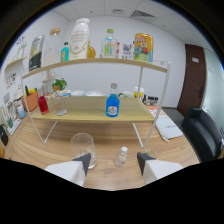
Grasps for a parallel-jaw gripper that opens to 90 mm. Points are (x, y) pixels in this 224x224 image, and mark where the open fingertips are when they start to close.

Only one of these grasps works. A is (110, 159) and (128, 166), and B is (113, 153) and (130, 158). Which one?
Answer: B

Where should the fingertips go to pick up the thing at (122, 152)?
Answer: [[115, 155], [130, 154]]

